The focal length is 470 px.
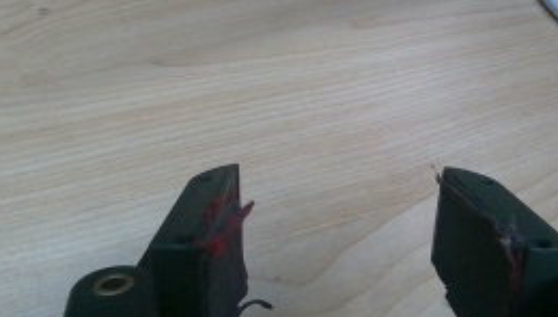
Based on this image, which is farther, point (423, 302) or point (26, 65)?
point (26, 65)

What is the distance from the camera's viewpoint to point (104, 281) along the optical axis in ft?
0.235

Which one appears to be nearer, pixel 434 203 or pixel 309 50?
pixel 434 203

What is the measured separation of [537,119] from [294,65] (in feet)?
0.340

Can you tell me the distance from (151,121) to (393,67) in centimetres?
10.3

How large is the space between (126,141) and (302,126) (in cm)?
6.5

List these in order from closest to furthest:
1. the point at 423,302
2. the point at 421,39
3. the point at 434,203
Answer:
the point at 423,302, the point at 434,203, the point at 421,39

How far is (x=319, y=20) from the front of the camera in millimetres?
216

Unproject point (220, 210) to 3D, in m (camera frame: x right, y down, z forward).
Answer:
(-0.011, 0.010, 0.087)

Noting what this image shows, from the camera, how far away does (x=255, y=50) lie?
202 millimetres

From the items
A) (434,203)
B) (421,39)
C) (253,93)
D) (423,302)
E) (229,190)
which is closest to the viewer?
(229,190)

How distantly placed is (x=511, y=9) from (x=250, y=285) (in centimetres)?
19.2

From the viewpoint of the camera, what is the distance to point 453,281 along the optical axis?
9.1 centimetres

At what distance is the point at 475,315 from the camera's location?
0.083 m

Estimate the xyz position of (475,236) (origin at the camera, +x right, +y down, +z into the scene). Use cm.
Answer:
(3.6, 1.4, 8.3)

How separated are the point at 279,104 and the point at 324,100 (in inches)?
0.72

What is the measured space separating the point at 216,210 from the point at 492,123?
0.469 ft

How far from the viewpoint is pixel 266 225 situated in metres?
0.154

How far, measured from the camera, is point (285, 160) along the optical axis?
16.9 cm

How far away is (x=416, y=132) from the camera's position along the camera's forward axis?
0.182 meters

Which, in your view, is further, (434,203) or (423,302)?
(434,203)

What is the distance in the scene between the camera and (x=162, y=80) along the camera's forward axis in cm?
18.7

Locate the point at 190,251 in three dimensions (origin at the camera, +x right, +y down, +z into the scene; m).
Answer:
(-0.014, 0.015, 0.073)
